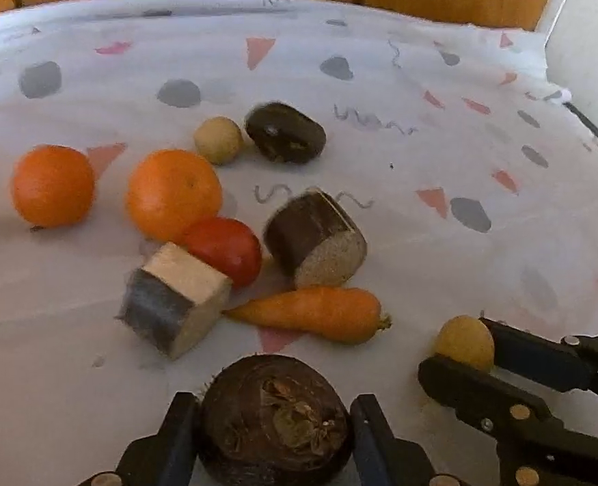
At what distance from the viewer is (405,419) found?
140 millimetres

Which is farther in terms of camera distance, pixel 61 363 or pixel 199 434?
pixel 61 363

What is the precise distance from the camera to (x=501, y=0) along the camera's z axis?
0.523 meters

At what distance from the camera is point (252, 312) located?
0.153 metres

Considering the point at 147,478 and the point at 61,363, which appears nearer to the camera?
the point at 147,478

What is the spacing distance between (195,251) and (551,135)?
1.413 ft

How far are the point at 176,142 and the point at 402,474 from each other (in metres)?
0.207

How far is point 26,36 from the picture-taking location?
0.296 m

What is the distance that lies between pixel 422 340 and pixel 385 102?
219 millimetres

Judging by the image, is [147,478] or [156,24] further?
[156,24]

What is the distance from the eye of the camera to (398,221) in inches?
8.69

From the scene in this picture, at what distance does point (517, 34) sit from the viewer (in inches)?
19.62

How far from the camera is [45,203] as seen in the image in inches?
5.79

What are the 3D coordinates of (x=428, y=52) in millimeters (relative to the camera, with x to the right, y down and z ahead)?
(127, -188, 368)

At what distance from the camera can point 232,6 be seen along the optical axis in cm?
39.1

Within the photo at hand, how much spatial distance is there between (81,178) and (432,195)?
19.3cm

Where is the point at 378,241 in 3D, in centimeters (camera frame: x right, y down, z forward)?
(3.9, -0.1, 20.6)
